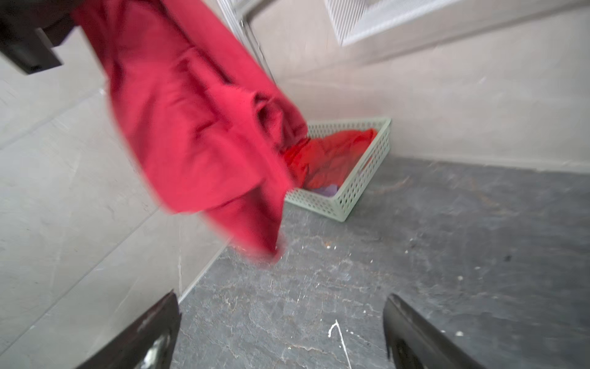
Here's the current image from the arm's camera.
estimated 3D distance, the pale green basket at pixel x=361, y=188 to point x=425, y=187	12.1 cm
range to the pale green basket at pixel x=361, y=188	45.8 cm
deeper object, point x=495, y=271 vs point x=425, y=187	point x=425, y=187
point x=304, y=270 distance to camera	41.3 cm
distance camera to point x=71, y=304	44.4 cm
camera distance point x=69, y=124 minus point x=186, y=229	-17.7 cm
